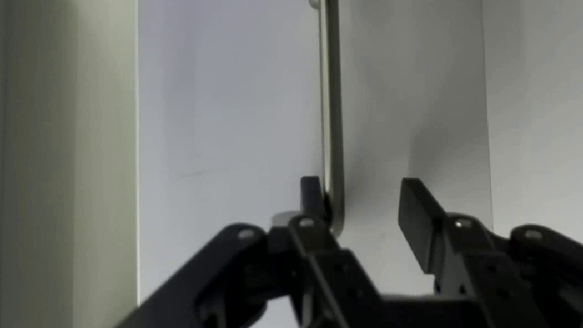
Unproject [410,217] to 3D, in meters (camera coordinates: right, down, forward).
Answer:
(0.047, 0.021, 0.161)

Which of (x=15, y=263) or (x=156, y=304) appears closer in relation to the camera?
(x=156, y=304)

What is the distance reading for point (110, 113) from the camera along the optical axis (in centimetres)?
104.3

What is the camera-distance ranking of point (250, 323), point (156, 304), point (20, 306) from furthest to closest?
point (20, 306) → point (250, 323) → point (156, 304)

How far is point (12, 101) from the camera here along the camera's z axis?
1015 mm

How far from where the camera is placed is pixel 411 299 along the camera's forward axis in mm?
96

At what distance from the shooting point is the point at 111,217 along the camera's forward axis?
102.8 cm

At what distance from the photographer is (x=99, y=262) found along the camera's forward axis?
101.8 cm

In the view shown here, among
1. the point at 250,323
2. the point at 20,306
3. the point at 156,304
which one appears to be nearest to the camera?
the point at 156,304

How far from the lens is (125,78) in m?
1.054

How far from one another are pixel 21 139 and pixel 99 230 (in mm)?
299

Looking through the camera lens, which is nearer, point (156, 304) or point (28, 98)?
point (156, 304)

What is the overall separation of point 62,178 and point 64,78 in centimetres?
25.4

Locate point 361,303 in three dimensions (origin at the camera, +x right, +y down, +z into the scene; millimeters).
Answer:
(14, 29, 85)

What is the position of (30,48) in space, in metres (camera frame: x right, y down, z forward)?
(-0.666, -0.295, 1.029)

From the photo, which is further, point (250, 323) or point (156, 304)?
point (250, 323)

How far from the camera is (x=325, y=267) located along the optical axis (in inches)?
3.83

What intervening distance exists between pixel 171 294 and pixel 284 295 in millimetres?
41

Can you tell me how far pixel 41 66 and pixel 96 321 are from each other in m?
0.657

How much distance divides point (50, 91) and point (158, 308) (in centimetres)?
112.6

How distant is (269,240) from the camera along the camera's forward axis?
0.125 meters

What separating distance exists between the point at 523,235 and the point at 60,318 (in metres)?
1.143

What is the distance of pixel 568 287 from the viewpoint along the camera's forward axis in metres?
0.114
